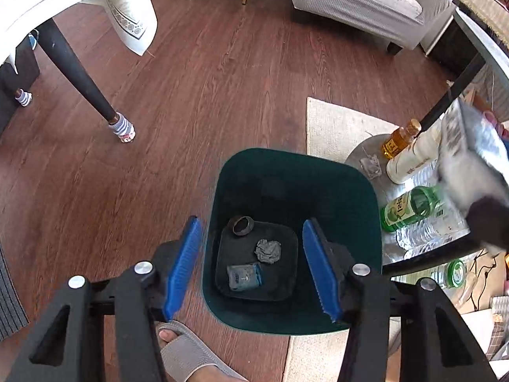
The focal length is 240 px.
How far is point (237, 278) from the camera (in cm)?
45.5
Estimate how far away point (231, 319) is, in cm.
23.5
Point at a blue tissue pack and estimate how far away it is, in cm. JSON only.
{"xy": [244, 277], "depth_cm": 45.9}
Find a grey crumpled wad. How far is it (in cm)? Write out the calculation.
Location: (268, 250)
Endpoints: (255, 249), (281, 253)
Apparent span = √((281 − 255)² + (253 − 249)²) = 26 px
Actual span ≈ 5.6 cm
Depth = focal length × actual span ÷ apparent span = 240 × 5.6 ÷ 26 = 51.7 cm
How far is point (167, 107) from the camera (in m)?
0.665
